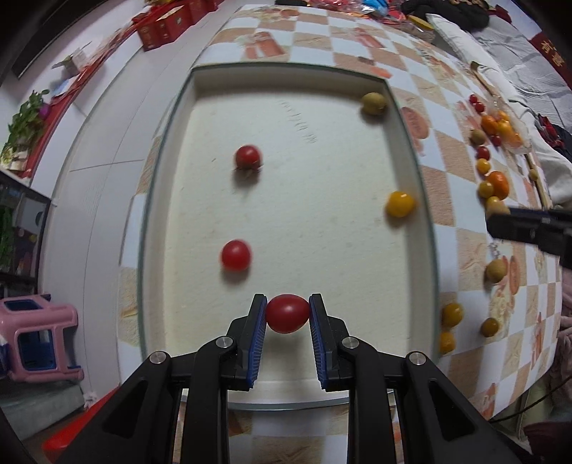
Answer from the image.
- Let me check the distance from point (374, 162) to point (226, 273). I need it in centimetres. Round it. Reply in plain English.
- Somewhere around 16 centimetres.
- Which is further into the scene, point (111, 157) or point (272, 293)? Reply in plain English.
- Point (111, 157) is more distant.
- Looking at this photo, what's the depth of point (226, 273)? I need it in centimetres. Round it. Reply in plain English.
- 16 centimetres or so.
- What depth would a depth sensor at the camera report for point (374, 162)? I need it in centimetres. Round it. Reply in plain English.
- Its depth is about 18 centimetres.
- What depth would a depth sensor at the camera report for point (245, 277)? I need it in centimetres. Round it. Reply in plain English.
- Estimated at 16 centimetres.
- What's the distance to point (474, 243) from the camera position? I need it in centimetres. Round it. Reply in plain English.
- Roughly 18 centimetres.
